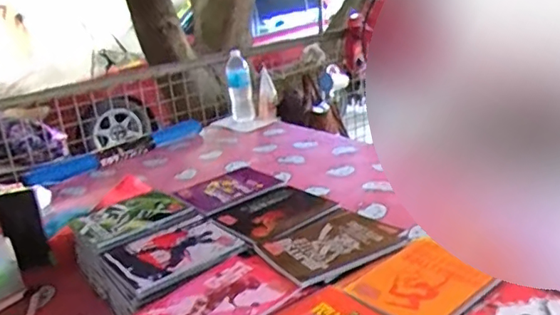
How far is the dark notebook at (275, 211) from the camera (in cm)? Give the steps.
Edge pixels: (212, 219), (338, 206)
True size ~ 23.6 cm
Size in the image = sqrt((338 - 212)**2 + (219 - 206)**2) = 127 px
Focal length ~ 550 px
Depth = focal length * true size / size in the image = 550 * 23.6 / 127 = 102.2 cm
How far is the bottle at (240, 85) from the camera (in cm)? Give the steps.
Edge pixels: (234, 49), (245, 122)
True size ~ 26.1 cm
Size in the image = sqrt((245 - 234)**2 + (122 - 49)**2) = 74 px
Depth = focal length * true size / size in the image = 550 * 26.1 / 74 = 194.0 cm
